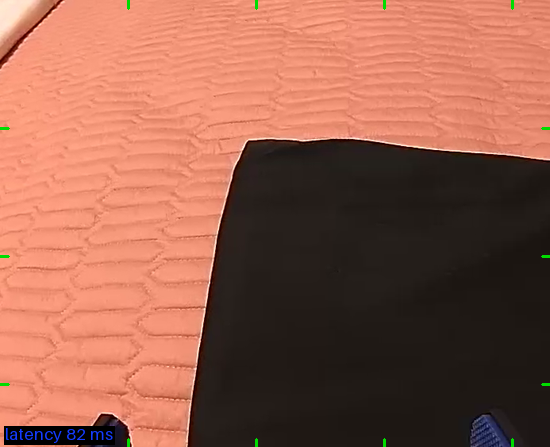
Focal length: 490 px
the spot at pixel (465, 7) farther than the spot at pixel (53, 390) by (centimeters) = 21.2
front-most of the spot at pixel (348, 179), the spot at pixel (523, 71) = spot at pixel (348, 179)
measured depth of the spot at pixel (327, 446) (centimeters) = 20.4
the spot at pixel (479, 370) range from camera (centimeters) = 21.3
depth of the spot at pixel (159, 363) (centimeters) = 27.0
